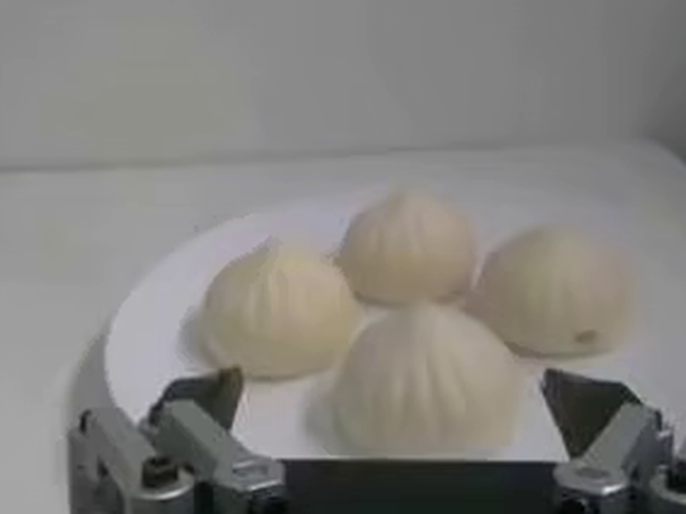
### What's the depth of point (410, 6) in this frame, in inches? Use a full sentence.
The range from the camera to point (410, 6) is 23.7 inches.

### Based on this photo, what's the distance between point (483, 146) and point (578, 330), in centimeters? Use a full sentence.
The actual distance between point (483, 146) and point (578, 330) is close to 29.8 centimeters.

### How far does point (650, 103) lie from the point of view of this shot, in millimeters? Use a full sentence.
In this image, the depth of point (650, 103) is roughly 636 millimeters.

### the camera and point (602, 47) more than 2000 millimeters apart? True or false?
false

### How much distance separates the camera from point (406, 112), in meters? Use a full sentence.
The estimated depth of point (406, 112) from the camera is 0.639 meters.

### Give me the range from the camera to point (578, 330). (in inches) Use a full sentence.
The camera is separated from point (578, 330) by 15.1 inches.

